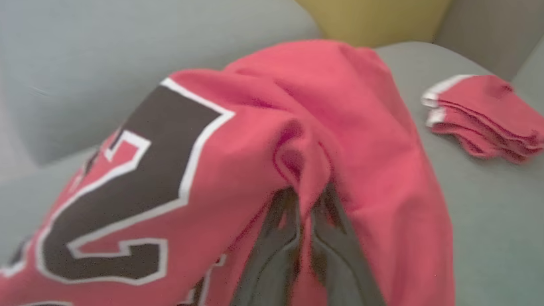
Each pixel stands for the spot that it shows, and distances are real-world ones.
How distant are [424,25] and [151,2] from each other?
23.20 inches

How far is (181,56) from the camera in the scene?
55.6cm

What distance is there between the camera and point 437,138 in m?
0.417

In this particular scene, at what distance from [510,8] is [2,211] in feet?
3.132

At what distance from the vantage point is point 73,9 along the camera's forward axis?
1.927 feet

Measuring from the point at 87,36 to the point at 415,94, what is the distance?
1.733 feet

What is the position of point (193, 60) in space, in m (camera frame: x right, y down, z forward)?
(-0.130, -0.154, 0.556)

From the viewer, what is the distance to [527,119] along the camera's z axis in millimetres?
413

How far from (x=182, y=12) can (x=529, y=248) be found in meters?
0.643

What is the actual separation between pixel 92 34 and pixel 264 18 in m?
0.303

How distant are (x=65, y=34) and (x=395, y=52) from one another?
570mm

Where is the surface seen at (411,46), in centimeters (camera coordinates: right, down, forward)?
(28.4, -21.7, 63.6)

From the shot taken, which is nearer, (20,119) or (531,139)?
(531,139)

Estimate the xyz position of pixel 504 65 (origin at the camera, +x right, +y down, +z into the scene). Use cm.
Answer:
(58.0, -22.1, 75.0)

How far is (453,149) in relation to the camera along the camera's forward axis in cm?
40.5

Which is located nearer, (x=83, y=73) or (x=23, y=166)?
(x=83, y=73)

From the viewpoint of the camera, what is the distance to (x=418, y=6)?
66.9 centimetres

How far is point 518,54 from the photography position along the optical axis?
2.430 ft

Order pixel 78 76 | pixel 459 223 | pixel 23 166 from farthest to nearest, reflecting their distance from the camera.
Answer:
pixel 23 166, pixel 78 76, pixel 459 223

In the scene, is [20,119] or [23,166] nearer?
[20,119]

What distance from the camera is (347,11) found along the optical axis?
0.684 metres

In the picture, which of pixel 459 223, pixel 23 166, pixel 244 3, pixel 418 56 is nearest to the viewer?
pixel 459 223

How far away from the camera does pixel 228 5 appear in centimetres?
65.3
